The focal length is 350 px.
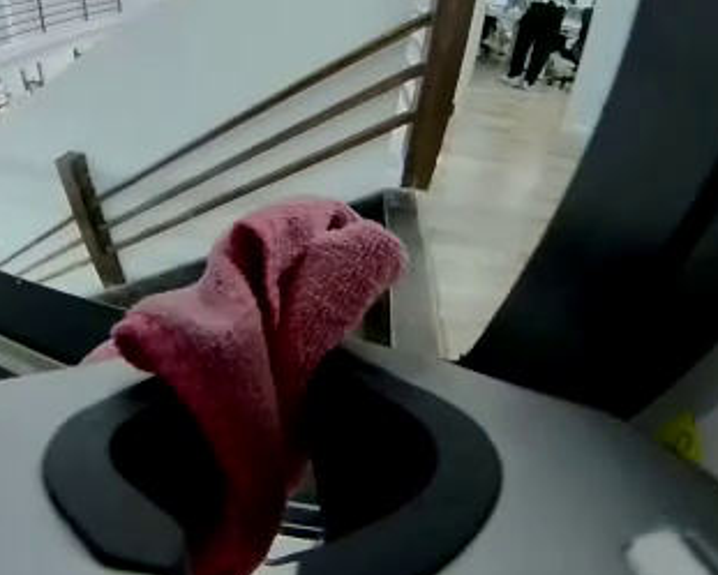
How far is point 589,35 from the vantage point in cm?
179.1

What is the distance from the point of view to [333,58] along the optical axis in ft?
3.735

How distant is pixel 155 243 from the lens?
75.67 inches

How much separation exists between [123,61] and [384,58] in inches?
47.20

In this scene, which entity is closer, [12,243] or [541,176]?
[541,176]

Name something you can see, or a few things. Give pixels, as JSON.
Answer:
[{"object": "cloth", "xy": [255, 342]}]

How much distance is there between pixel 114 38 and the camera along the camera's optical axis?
3.351 feet

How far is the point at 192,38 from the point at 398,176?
3.570ft

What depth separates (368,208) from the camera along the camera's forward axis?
152.0 cm

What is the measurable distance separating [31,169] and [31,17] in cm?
448.1

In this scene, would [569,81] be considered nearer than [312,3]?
No

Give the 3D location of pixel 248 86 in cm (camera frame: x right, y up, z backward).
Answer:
(-44.8, 81.7, -122.0)

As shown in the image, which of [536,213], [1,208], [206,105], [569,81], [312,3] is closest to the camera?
[312,3]

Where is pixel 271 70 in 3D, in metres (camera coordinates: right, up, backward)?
(-0.334, 0.854, -1.168)

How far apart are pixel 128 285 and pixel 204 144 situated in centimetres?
130.0

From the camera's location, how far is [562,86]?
3227 millimetres

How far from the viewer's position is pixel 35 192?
170.0 cm

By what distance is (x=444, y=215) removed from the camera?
141.3 cm
